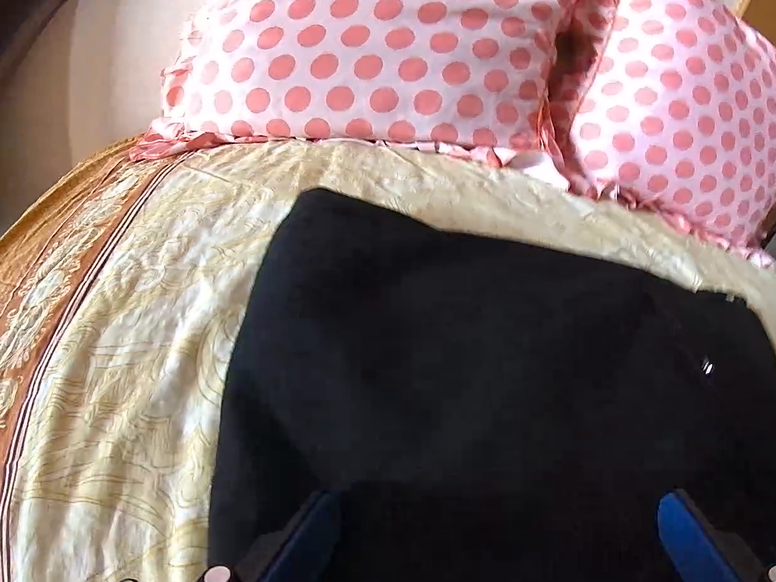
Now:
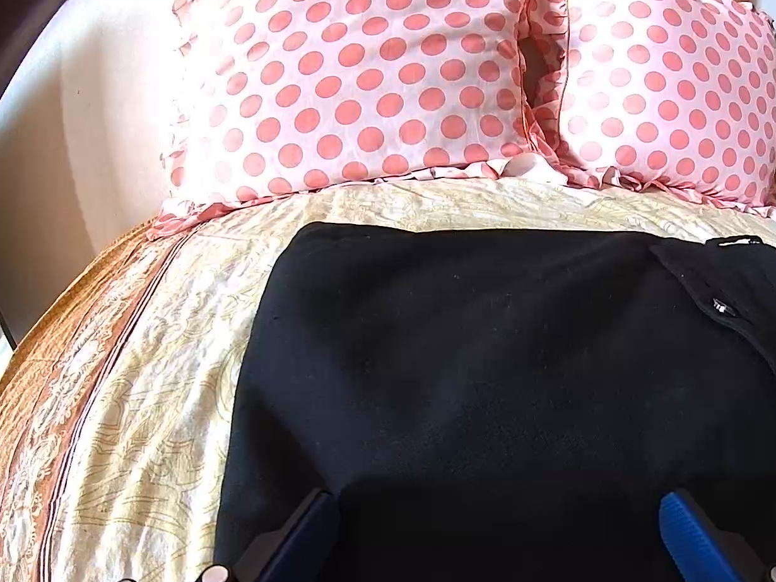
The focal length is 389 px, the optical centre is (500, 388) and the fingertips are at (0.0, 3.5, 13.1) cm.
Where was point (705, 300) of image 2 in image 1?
[692, 360]
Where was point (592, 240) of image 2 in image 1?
[594, 271]
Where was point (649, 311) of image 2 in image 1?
[641, 363]
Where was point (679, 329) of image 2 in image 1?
[666, 383]
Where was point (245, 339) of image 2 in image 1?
[233, 307]
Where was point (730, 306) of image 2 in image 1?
[711, 368]
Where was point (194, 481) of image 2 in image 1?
[172, 465]
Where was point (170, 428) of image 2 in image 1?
[144, 399]
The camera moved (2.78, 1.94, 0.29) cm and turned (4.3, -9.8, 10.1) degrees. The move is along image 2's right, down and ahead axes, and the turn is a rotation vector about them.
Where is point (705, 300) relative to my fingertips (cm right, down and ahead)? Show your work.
In image 1: (692, 360)
Lens distortion: too large to triangulate
Depth ≈ 16.2 cm
Right of the camera ≈ 9.7 cm
Down from the camera ≈ -4.2 cm
From the fingertips = (right, down, depth) - fingertips = (9.7, -4.2, 16.2) - (0.0, 3.5, 13.1) = (9.7, -7.7, 3.1) cm
Between the fingers? no
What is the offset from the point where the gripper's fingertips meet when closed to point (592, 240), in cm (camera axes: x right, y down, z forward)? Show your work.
In image 1: (594, 271)
Lens distortion: small
Corrected for the turn = (594, 271) rotated by (-4.3, 9.8, -10.1) degrees = (644, 276)
Disparity in x = 644 - 592 = 52 px
Pixels from centre = 644 - 500 = 144 px
Depth = (focal length × move right - pixels from centre × move ahead) / disparity = (389 × 2.78 - 144 × 0.29) / 52 = (1081.42 - 41.76) / 52 = 1039.66 / 52 = 20.0 cm
Right of the camera ≈ 5.1 cm
Down from the camera ≈ -8.2 cm
From the fingertips = (right, down, depth) - fingertips = (5.1, -8.2, 20.0) - (0.0, 3.5, 13.1) = (5.1, -11.7, 6.9) cm
Between the fingers? no
